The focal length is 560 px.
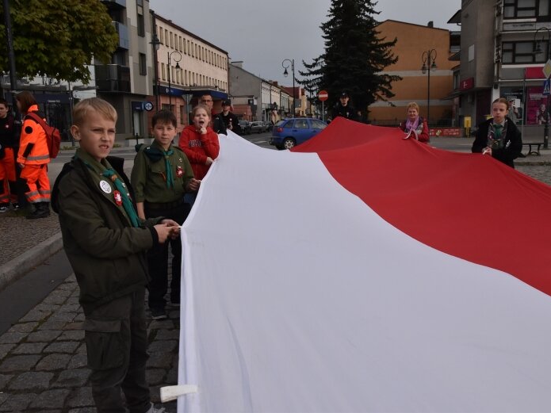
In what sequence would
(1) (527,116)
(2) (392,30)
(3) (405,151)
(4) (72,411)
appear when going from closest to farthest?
(4) (72,411) < (3) (405,151) < (1) (527,116) < (2) (392,30)

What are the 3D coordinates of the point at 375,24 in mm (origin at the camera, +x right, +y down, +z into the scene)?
(7952, -14452, 44214)

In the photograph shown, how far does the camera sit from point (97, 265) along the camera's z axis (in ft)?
8.46

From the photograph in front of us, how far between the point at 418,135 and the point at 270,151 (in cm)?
321

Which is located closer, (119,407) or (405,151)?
(119,407)

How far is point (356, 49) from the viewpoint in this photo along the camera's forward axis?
4383cm

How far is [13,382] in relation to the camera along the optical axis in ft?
11.9

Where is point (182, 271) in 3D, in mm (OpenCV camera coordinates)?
(-416, 292, 2506)

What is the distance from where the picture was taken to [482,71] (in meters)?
40.8

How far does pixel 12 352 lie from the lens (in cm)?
412

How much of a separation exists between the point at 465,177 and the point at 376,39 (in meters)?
42.8

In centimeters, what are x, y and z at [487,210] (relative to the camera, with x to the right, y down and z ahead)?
(168, 3, 438)

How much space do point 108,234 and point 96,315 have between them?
40 cm

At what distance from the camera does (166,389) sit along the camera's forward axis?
177 centimetres

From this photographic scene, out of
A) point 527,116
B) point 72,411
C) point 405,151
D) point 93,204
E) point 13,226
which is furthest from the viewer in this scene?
point 527,116

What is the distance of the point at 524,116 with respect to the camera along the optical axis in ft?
127

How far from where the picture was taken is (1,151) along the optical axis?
9427 millimetres

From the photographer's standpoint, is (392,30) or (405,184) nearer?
(405,184)

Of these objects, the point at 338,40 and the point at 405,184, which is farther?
the point at 338,40

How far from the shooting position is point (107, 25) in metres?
11.4

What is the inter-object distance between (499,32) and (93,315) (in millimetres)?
41821

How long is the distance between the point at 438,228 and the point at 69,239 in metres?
2.58

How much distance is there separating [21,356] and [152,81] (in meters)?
49.8
